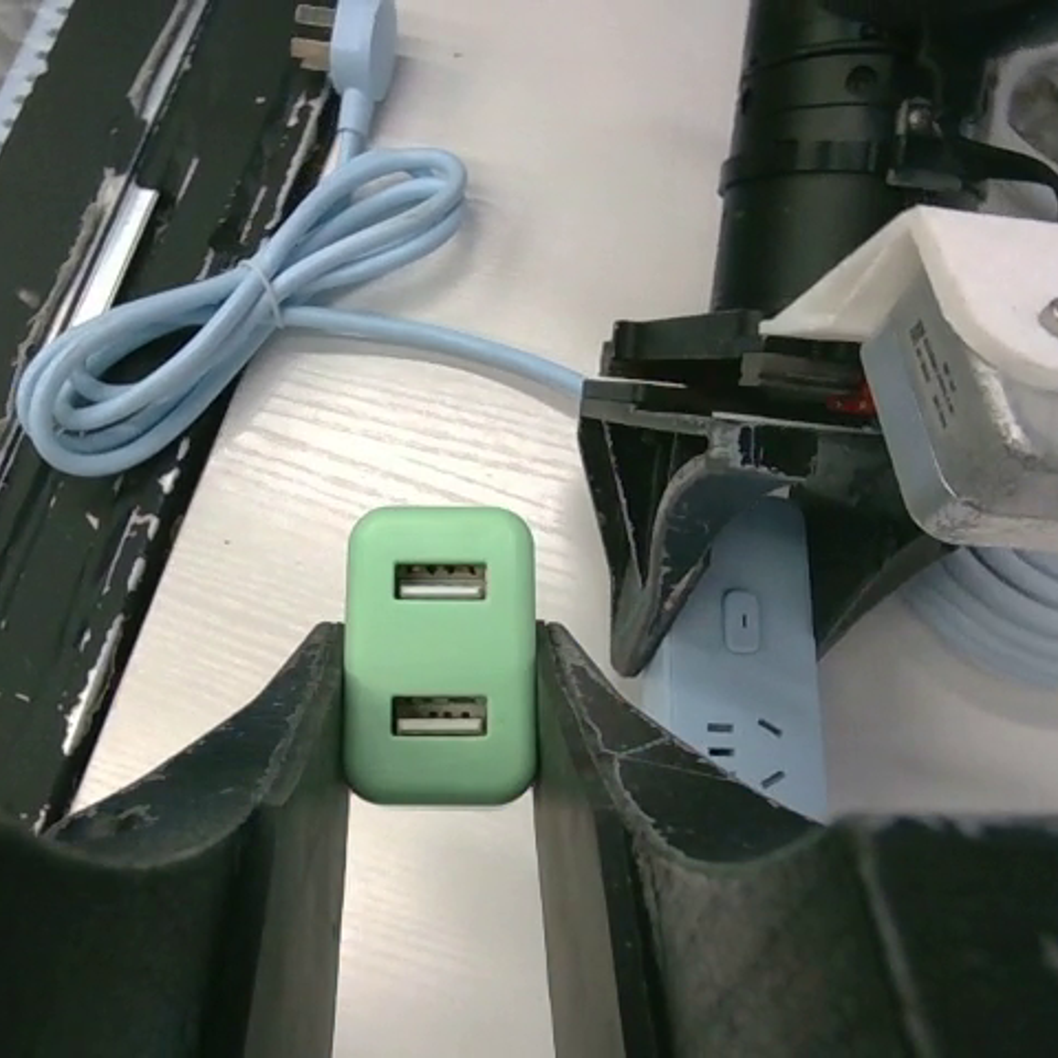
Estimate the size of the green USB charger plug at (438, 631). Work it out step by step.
Physical size: about 3.8 cm
Edges: (438, 508), (438, 803)
Size in pixels = 803 - 508 = 295 px
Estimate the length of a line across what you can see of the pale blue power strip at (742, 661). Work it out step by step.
Physical size: about 4.8 cm
Edges: (646, 668), (815, 657)
Size in pixels = sqrt((815 - 646)^2 + (668 - 657)^2) = 169 px
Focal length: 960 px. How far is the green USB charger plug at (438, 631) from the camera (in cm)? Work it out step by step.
Depth = focal length * physical size / size in pixels = 960 * 3.8 / 295 = 12.4 cm
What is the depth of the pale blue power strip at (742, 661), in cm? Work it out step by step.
Depth = focal length * physical size / size in pixels = 960 * 4.8 / 169 = 27.3 cm
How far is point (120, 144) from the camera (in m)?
0.360
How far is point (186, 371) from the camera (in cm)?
31.5
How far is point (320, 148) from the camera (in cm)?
36.0
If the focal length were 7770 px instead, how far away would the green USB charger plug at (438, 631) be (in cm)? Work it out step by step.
Depth = focal length * physical size / size in pixels = 7770 * 3.8 / 295 = 100.1 cm
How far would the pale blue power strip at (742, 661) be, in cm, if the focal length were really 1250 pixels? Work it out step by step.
Depth = focal length * physical size / size in pixels = 1250 * 4.8 / 169 = 35.5 cm
